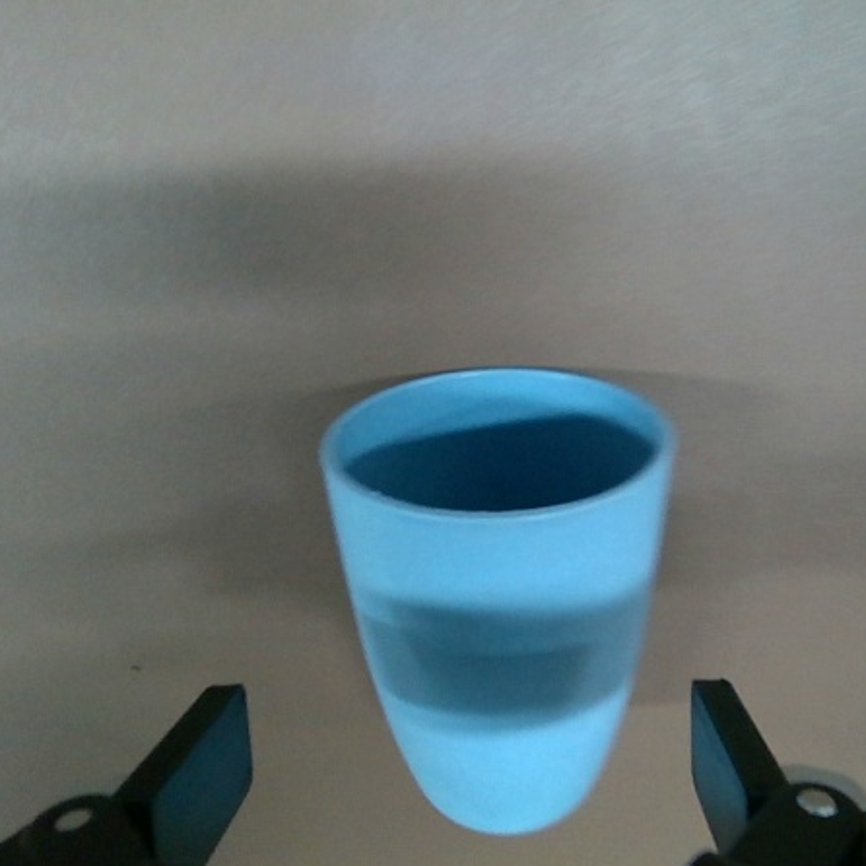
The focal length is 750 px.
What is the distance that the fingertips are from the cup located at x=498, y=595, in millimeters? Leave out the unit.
24

